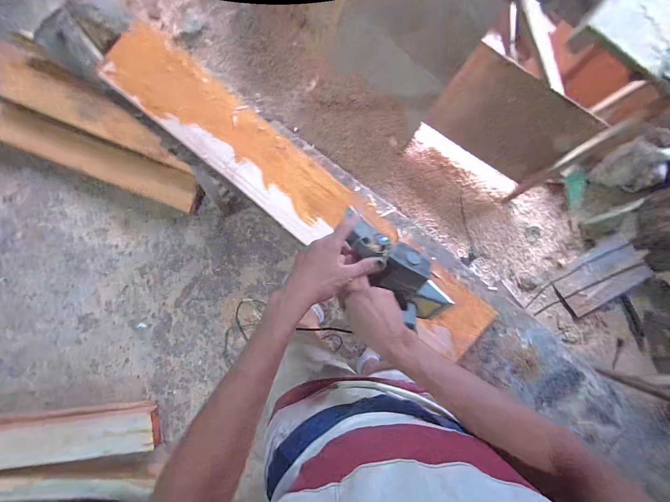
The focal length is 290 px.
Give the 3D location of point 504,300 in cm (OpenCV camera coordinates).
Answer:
(42.1, 12.3, 73.4)

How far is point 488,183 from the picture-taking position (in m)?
1.339

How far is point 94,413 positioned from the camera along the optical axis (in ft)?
4.420

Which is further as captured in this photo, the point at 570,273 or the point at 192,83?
the point at 570,273

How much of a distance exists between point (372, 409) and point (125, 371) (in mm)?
1365

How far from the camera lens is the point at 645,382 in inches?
47.10

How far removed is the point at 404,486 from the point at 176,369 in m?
1.372

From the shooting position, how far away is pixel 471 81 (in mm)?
1079

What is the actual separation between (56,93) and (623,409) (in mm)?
2362

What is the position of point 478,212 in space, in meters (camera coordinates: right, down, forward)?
(0.664, -0.178, 1.363)

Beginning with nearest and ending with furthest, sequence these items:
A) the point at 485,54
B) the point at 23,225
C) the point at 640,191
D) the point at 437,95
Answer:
the point at 485,54 < the point at 437,95 < the point at 640,191 < the point at 23,225

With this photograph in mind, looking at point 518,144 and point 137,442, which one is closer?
point 518,144

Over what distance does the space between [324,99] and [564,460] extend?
134.9cm

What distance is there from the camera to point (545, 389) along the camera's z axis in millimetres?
728

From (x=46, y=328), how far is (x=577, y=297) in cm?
246.7

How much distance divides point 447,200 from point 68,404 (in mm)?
1953

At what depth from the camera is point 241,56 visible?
1411 millimetres

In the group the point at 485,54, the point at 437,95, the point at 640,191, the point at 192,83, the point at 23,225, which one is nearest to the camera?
the point at 192,83

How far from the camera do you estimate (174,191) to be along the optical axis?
1.370 m

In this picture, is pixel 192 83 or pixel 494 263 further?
pixel 494 263

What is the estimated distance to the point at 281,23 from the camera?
1369 millimetres

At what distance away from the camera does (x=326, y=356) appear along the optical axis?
754 millimetres

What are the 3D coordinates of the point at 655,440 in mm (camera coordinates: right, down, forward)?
(779, 460, 716)
